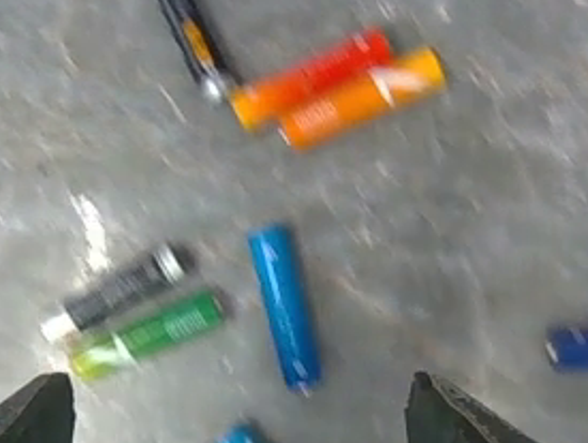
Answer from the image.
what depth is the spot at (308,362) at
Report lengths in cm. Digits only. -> 21.6
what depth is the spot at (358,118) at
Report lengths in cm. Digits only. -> 22.0
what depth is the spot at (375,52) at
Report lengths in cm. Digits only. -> 21.8
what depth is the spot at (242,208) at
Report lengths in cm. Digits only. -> 22.8
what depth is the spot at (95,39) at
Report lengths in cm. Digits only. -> 23.4
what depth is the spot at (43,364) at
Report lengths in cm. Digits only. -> 23.0
